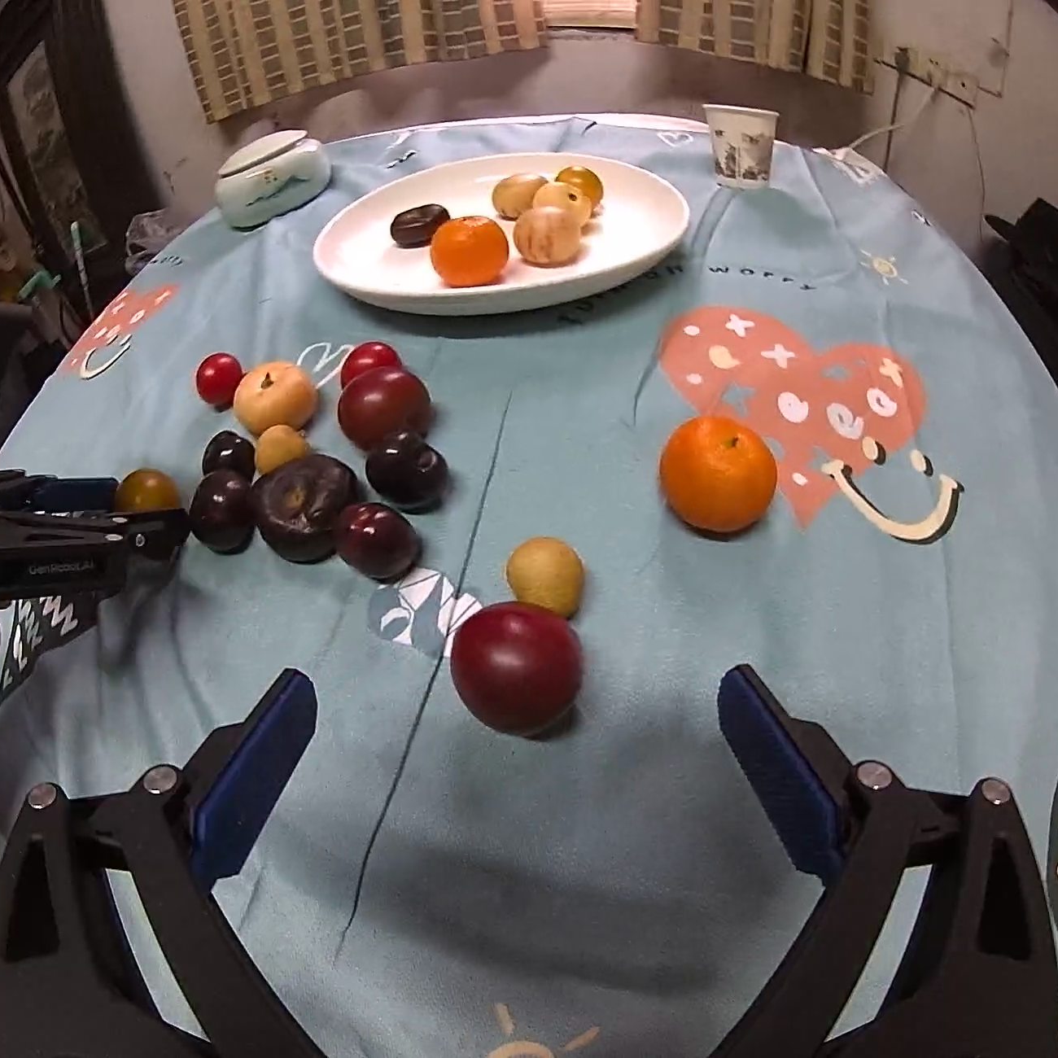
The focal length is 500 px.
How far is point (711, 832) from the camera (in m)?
0.127
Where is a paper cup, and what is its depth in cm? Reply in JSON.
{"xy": [741, 144], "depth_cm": 31.2}
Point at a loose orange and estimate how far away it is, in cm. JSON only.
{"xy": [719, 471], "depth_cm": 16.1}
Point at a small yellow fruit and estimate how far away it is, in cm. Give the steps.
Location: (544, 575)
Endpoints: (508, 559), (583, 587)
Span in the image = sqrt((583 - 508)**2 + (587 - 559)**2) = 80 px
Physical span ~ 2.6 cm
Distance from the camera = focal length * physical span / span in the image = 500 * 2.6 / 80 = 16.2 cm
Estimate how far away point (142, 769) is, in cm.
14.6
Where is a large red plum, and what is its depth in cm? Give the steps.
Location: (517, 667)
Endpoints: (450, 657), (582, 680)
Span in the image = sqrt((582 - 450)**2 + (680 - 657)**2) = 134 px
Physical span ~ 3.8 cm
Distance from the camera = focal length * physical span / span in the image = 500 * 3.8 / 134 = 14.2 cm
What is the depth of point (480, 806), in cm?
14.0
